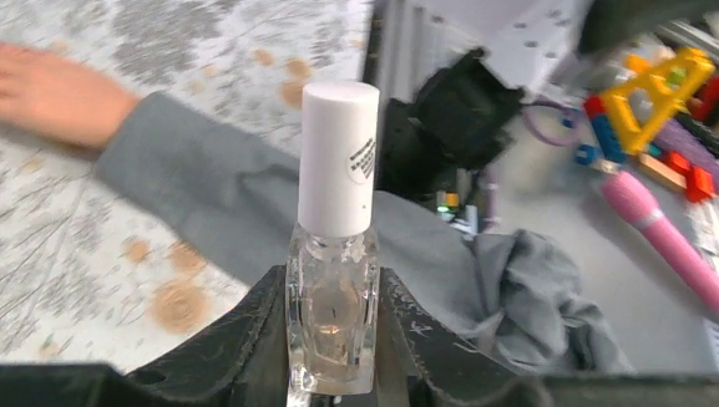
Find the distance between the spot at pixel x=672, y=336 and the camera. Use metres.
0.616 metres
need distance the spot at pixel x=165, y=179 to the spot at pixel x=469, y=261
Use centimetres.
25.1 centimetres
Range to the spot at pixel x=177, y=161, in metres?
0.400 metres
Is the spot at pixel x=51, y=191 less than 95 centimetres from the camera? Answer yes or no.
Yes
